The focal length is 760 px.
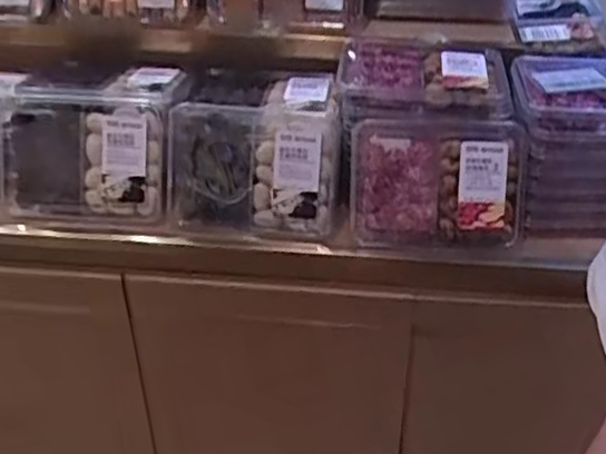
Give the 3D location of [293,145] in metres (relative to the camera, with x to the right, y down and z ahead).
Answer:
(-0.012, -0.101, 0.940)

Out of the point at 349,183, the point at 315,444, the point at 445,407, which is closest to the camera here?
the point at 349,183

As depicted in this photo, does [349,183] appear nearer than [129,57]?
Yes

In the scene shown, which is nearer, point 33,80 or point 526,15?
point 33,80

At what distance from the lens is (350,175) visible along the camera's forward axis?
3.093 ft

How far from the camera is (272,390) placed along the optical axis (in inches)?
43.53

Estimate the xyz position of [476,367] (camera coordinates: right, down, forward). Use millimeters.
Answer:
(236, 192, 1019)

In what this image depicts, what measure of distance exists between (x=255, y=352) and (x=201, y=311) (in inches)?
3.81

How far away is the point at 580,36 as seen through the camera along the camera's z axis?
3.711 ft

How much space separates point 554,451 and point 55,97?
33.39 inches

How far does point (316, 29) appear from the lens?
1.12 metres

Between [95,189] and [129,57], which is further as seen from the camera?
[129,57]

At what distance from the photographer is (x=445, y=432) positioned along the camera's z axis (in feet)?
3.48

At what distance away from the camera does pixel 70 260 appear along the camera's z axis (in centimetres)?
96.9

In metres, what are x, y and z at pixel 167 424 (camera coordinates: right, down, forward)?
(-0.211, 0.309, 1.195)

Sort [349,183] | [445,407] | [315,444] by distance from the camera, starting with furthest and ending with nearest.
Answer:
1. [315,444]
2. [445,407]
3. [349,183]

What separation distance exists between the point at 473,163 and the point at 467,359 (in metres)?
0.27

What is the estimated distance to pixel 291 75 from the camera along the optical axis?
1066 millimetres

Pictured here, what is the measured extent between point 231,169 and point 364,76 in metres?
0.25

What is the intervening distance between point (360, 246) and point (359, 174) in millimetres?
91

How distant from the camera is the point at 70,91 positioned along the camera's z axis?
97.7 cm

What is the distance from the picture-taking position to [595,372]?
104.4 cm

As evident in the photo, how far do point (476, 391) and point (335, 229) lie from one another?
30.7cm
